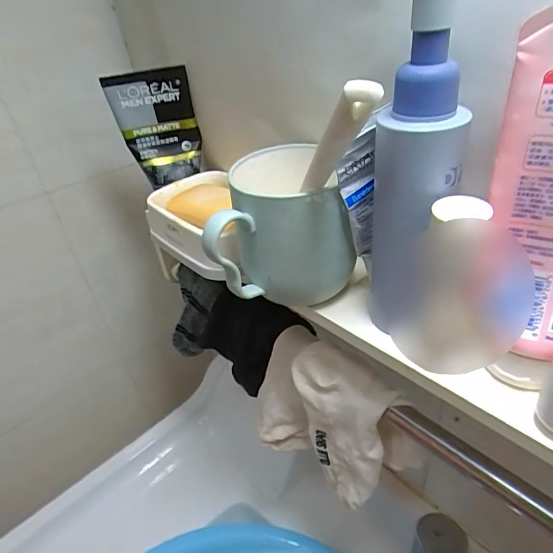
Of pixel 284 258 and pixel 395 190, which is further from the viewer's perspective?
pixel 284 258

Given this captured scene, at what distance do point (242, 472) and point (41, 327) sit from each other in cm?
34.1

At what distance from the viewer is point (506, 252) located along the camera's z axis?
19.6cm

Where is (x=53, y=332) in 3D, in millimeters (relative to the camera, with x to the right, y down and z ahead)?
(-305, 77, 569)

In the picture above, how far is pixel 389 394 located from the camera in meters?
0.297

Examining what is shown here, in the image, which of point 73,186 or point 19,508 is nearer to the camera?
point 73,186

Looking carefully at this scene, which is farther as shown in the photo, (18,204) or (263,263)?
(18,204)

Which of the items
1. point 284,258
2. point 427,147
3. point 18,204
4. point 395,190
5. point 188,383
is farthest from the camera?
point 188,383

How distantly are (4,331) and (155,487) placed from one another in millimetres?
292

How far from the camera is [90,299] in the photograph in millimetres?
588

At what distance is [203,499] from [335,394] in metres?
0.371

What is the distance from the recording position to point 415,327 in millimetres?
235

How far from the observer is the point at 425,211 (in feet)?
0.649

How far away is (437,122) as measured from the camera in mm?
178

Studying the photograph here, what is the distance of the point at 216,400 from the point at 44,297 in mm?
290

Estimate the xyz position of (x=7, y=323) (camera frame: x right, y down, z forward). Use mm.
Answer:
(-342, 60, 529)

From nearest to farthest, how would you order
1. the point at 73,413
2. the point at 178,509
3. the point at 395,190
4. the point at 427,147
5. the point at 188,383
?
1. the point at 427,147
2. the point at 395,190
3. the point at 178,509
4. the point at 73,413
5. the point at 188,383

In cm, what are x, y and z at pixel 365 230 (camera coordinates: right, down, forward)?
(5.5, -2.8, 25.7)

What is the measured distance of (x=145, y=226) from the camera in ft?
1.915

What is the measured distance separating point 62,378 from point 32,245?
20.6 cm

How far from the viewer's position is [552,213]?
0.180m

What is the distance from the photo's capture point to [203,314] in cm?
43.0

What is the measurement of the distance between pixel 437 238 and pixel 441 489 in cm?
36.3
